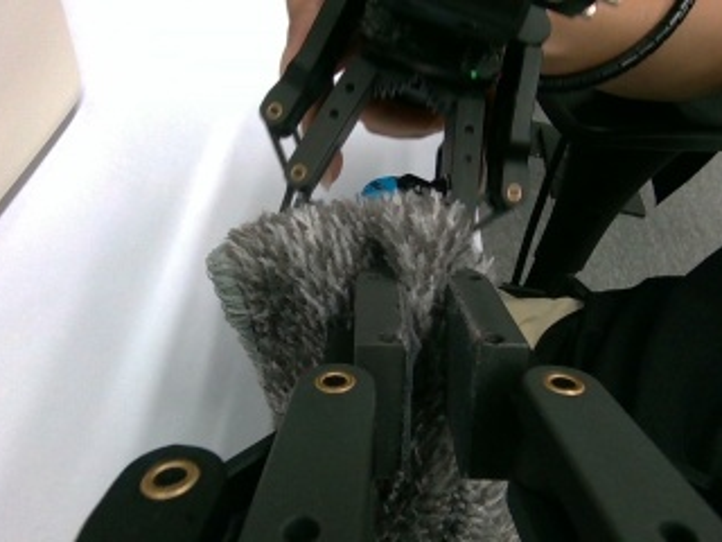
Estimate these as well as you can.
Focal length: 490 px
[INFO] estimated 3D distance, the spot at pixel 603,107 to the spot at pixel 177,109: 326 mm
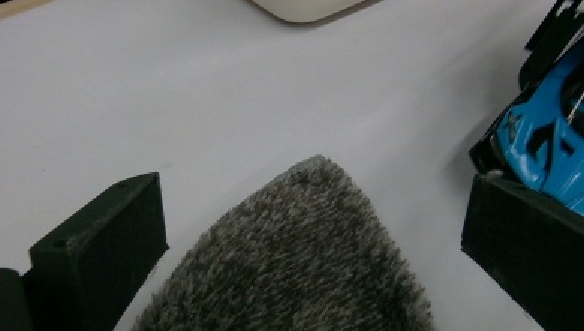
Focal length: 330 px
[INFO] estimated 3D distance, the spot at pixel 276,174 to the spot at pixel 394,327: 92 mm
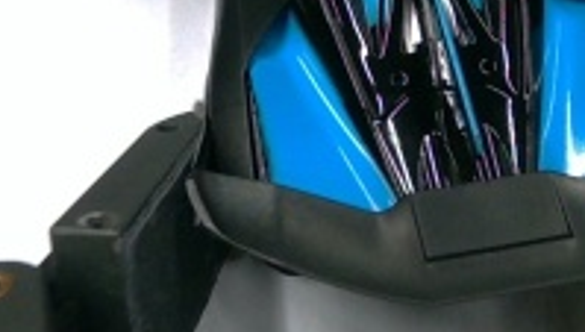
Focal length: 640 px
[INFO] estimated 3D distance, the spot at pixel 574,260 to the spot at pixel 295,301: 52 mm
